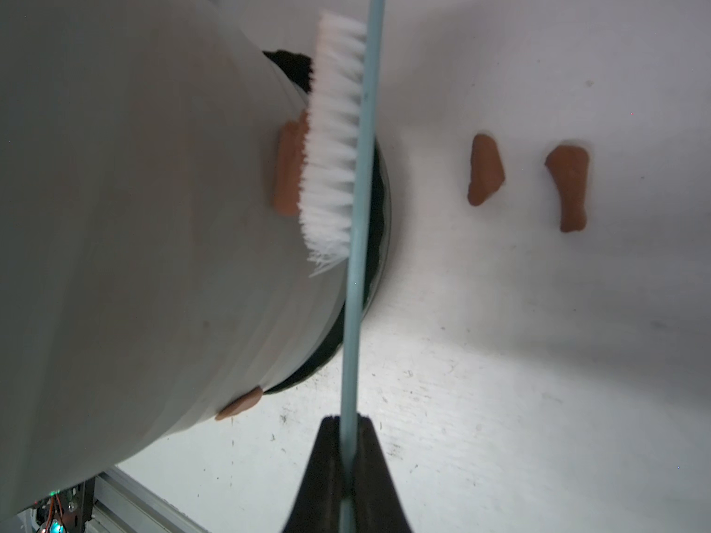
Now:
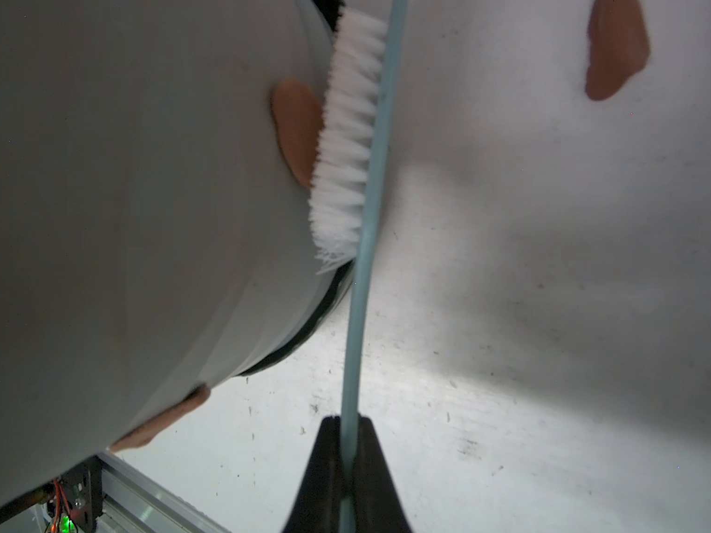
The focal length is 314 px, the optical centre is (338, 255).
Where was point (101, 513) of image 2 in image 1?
[90, 518]
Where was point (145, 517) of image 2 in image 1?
[130, 519]
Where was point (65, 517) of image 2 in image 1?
[56, 522]
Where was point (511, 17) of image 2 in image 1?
[425, 145]
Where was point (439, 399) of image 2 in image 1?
[374, 411]
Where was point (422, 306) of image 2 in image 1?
[364, 339]
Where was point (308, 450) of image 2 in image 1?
[276, 454]
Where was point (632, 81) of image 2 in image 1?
[495, 195]
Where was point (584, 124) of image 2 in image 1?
[468, 219]
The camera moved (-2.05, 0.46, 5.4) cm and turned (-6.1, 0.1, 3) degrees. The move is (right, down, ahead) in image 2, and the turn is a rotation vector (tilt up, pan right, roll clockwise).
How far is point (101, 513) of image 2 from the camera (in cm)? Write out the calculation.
In image 1: (90, 518)
Lens distortion: small, but non-square pixels can throw off triangulation
Depth by eye ~ 28.6 cm
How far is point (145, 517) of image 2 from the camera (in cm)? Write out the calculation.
In image 1: (130, 519)
Lens distortion: small, but non-square pixels can throw off triangulation
Depth by eye ~ 25.9 cm
